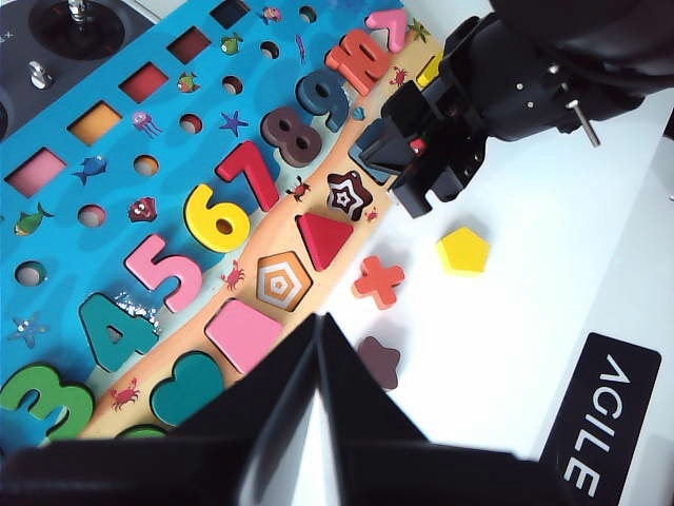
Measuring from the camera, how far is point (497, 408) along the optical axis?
1.225 ft

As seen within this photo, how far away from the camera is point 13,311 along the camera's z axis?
0.870 feet

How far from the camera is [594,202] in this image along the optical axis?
47.2 centimetres

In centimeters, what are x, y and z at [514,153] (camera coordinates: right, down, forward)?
(16.1, -9.6, 45.7)

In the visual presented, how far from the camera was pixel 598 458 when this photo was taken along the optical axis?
393 millimetres

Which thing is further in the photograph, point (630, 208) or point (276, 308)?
point (630, 208)

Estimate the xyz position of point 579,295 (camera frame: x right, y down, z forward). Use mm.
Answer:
(212, 38, 435)

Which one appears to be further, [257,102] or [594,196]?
[594,196]

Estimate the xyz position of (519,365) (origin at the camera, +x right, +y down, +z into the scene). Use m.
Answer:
(0.142, 0.091, 0.391)

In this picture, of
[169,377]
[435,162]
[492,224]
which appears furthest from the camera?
[492,224]

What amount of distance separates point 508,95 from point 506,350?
231mm

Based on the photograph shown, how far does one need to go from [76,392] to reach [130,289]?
6.3 centimetres

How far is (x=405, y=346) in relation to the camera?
36.0cm

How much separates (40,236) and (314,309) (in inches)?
6.88

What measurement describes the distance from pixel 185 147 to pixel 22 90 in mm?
102

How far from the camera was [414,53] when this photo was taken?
446 mm

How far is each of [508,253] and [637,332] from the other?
0.497 ft

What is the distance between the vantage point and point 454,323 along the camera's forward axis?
38.1 centimetres

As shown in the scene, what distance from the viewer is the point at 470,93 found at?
24.0cm

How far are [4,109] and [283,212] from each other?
18.4 centimetres

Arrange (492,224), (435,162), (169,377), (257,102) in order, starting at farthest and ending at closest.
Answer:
(492,224)
(257,102)
(169,377)
(435,162)

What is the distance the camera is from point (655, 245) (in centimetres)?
48.9

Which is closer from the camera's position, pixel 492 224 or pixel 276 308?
pixel 276 308
